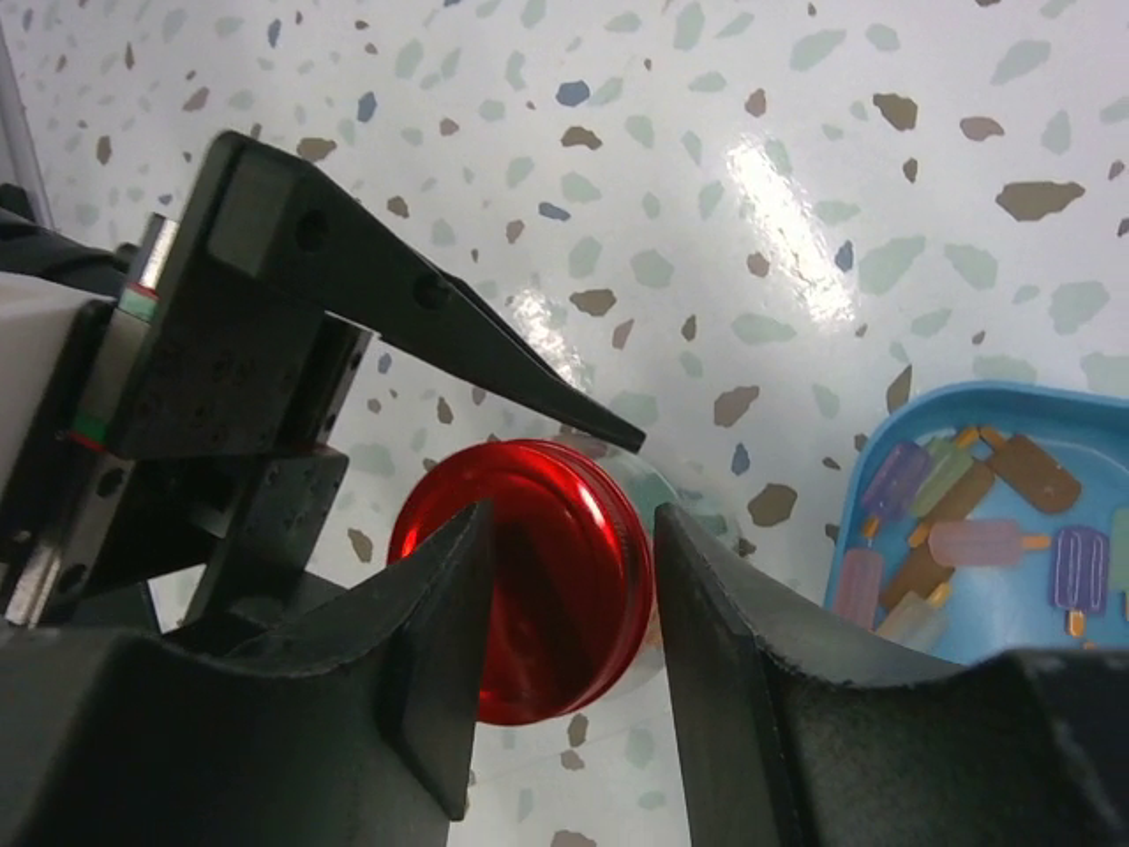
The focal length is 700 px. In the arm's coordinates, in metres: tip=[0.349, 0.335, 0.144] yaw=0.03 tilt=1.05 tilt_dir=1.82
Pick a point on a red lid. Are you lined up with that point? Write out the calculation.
Red lid: pixel (574, 574)
Spot straight below the gripper: (572, 517)
Offset right in the image ≈ 0.001 m
Offset up in the image ≈ -0.012 m
Image right, in the arm's axes = (cos(yaw), sin(yaw)) = (cos(0.03), sin(0.03)) = (1.000, 0.030)
Image up, in the arm's axes = (-sin(yaw), cos(yaw)) = (-0.030, 1.000)
Move = offset right × image right + offset up × image up = 0.001 × (1.000, 0.030) + (-0.012) × (-0.030, 1.000) = (0.001, -0.012) m
New position = tip + move = (0.349, 0.335) + (0.001, -0.012) = (0.350, 0.323) m
Length of the move = √(0.001² + (-0.012)²) = 0.012 m
Lined up (within 0.02 m)? 0.012 < 0.02, so yes
